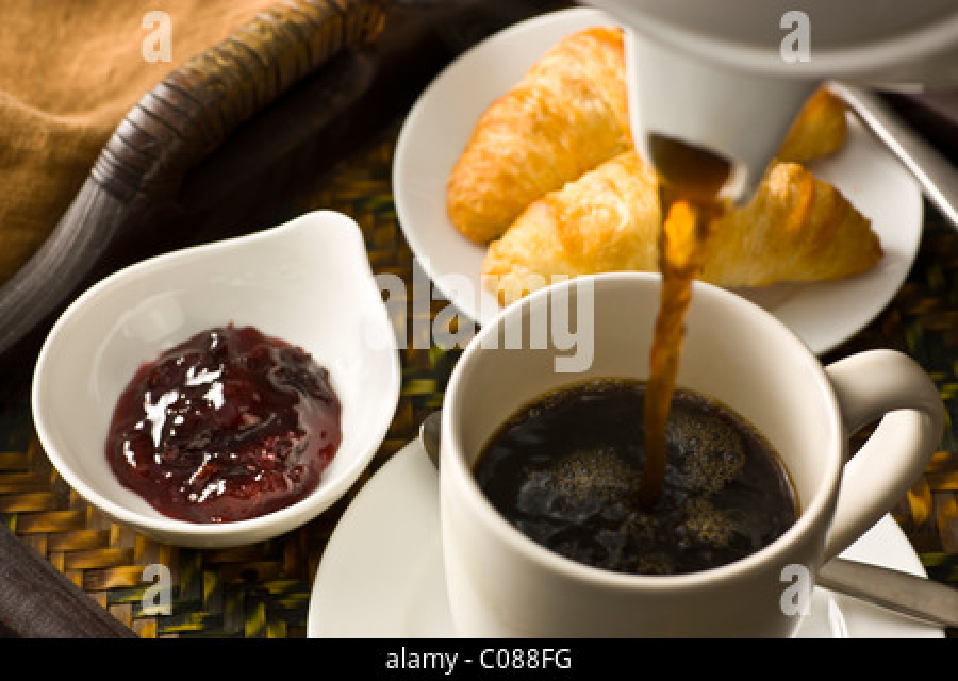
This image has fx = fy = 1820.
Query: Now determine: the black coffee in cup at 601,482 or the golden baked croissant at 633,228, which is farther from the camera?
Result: The golden baked croissant
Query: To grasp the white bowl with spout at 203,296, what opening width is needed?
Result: 10.4 cm
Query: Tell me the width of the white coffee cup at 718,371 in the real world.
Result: 8.1 cm
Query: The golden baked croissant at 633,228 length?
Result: 11.1 cm
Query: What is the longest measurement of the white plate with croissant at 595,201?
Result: 16.0 cm
